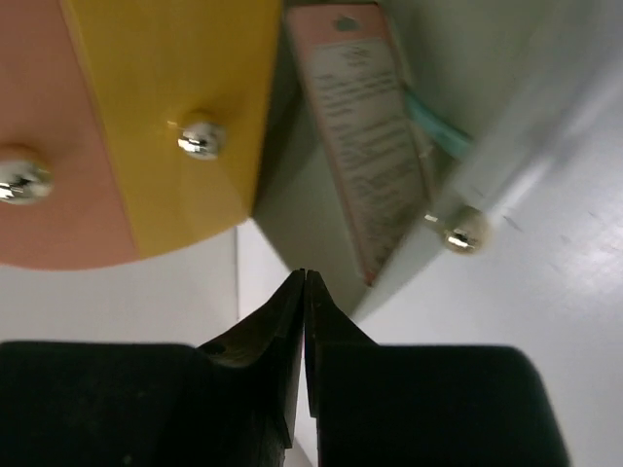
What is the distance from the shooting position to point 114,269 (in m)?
0.532

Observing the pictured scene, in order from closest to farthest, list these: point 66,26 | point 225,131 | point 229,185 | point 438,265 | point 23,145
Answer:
1. point 66,26
2. point 23,145
3. point 225,131
4. point 229,185
5. point 438,265

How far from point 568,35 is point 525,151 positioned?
0.180 feet

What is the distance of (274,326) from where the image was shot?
90 mm

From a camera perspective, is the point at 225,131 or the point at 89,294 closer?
the point at 225,131

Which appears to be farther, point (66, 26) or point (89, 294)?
point (89, 294)

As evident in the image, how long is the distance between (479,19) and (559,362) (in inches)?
7.83

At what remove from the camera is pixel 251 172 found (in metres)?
0.237

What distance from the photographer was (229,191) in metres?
0.240

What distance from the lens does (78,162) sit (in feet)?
0.535

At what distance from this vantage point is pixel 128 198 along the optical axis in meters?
0.196

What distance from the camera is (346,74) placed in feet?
0.594

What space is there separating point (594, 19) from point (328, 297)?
157 mm

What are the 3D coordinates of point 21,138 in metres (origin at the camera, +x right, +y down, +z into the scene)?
(-0.113, -0.035, 0.143)

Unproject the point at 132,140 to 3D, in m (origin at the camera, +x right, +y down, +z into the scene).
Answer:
(-0.084, -0.040, 0.170)

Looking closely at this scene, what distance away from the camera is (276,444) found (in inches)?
2.77

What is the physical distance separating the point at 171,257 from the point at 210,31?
493mm

